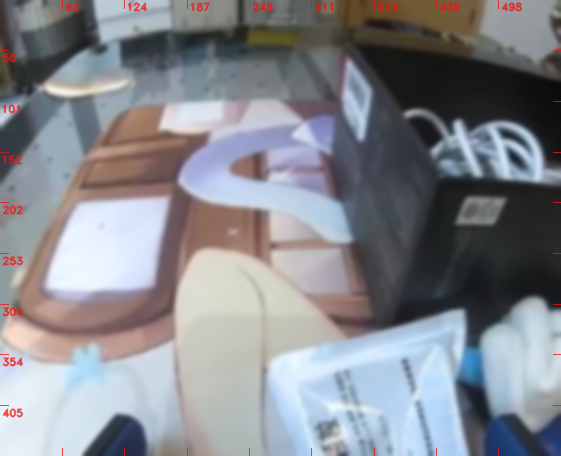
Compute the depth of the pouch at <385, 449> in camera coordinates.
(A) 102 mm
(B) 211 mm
(A)
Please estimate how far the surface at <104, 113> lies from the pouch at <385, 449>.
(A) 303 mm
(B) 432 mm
(A)
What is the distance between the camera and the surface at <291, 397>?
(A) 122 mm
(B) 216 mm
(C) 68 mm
(A)
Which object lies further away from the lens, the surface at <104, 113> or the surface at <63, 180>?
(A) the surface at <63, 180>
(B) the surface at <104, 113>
(B)
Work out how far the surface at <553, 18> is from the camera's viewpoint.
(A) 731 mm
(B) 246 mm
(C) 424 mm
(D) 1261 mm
(D)
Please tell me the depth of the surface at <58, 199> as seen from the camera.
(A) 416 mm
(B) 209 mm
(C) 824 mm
(B)
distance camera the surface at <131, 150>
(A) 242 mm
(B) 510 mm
(A)
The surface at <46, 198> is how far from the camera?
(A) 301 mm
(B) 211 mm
(B)
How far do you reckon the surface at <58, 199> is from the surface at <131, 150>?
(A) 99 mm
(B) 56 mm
(B)
